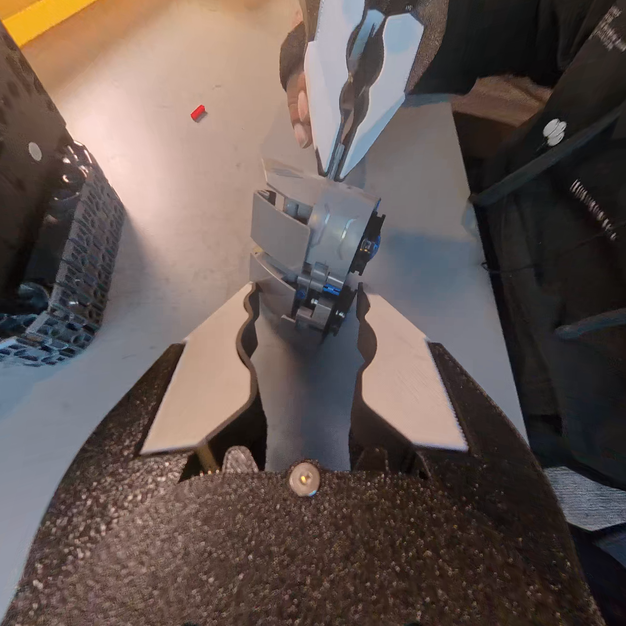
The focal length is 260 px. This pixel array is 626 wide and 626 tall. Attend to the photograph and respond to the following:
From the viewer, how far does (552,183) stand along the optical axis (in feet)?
0.655

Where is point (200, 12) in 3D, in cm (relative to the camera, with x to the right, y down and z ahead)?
(-11.9, -31.8, 27.8)

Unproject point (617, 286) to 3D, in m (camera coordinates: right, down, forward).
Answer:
(0.186, -0.016, 0.160)

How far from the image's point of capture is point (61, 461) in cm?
12.9

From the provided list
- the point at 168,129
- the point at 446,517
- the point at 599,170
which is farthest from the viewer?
the point at 168,129

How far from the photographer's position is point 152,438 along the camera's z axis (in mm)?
63

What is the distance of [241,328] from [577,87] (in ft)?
0.970

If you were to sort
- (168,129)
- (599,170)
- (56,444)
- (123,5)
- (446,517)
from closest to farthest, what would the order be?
(446,517) → (56,444) → (599,170) → (168,129) → (123,5)

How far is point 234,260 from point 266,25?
30.3cm

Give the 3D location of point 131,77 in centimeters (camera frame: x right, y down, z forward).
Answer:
(-15.7, -20.4, 22.7)

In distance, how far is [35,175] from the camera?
12.2 cm

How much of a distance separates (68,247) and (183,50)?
25.4cm

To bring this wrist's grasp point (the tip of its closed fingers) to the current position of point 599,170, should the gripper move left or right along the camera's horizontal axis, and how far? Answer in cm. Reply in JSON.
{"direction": "right", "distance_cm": 19.3}

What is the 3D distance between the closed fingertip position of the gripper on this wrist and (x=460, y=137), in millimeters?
408

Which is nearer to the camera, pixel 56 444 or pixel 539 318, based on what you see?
pixel 56 444

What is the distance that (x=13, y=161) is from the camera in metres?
0.111

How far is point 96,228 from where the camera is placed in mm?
150

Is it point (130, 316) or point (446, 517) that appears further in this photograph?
point (130, 316)

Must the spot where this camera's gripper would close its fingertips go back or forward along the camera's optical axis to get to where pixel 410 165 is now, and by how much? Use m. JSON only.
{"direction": "forward", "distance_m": 0.107}

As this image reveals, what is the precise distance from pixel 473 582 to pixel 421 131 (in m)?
0.349

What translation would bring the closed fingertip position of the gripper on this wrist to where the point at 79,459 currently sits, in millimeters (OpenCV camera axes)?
(-53, 48, -93)

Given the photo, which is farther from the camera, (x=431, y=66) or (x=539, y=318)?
(x=431, y=66)

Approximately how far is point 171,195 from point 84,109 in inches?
4.10

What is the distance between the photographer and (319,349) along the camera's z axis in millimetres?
176

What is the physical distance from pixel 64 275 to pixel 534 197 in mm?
312

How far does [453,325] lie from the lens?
204 millimetres

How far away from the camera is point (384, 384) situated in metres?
0.077
